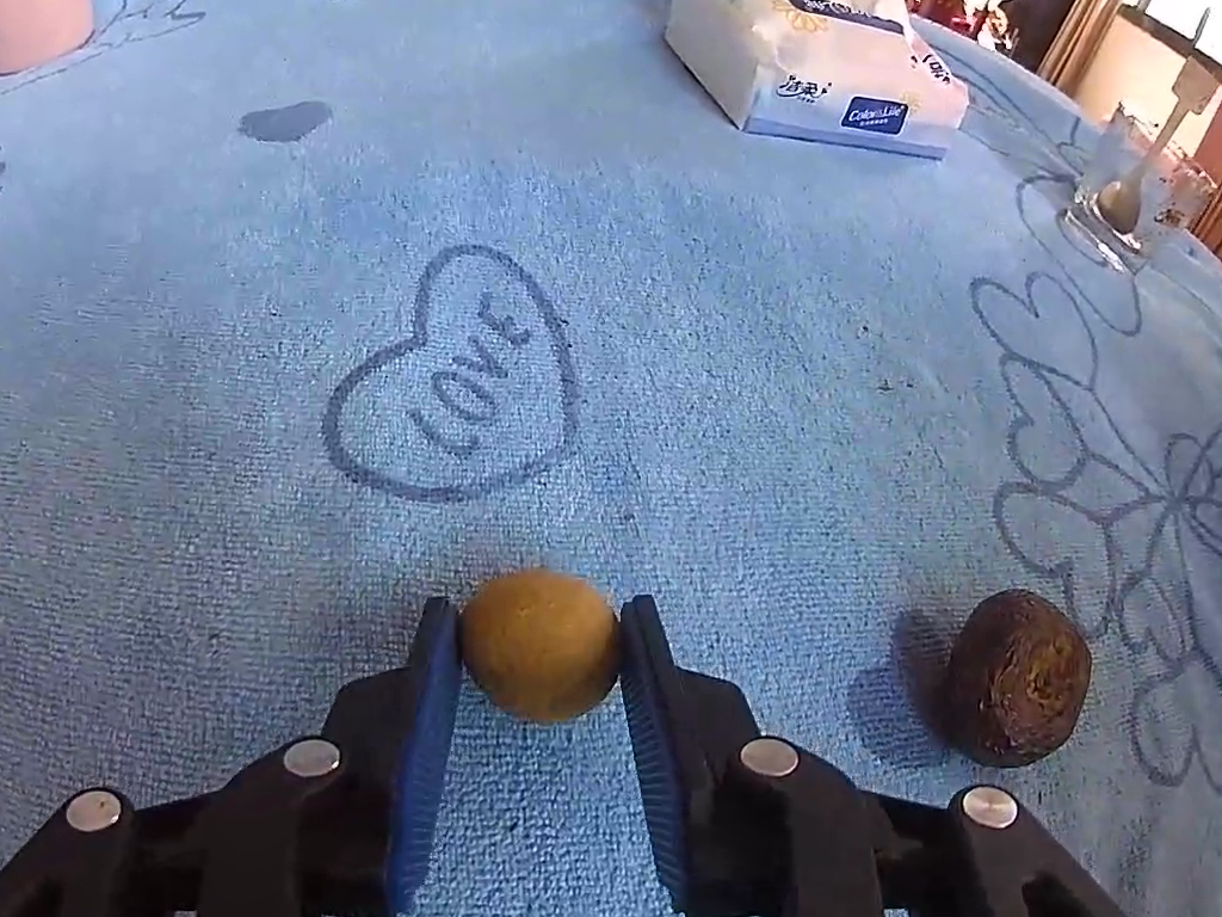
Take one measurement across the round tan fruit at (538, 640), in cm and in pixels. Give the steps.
Real span ≈ 2.7 cm
Edge pixels: (536, 568), (541, 725)
Span in the image = sqrt((541 - 536)^2 + (725 - 568)^2) = 157 px
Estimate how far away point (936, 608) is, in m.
0.153
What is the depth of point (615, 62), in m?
0.296
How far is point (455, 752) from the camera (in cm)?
12.0
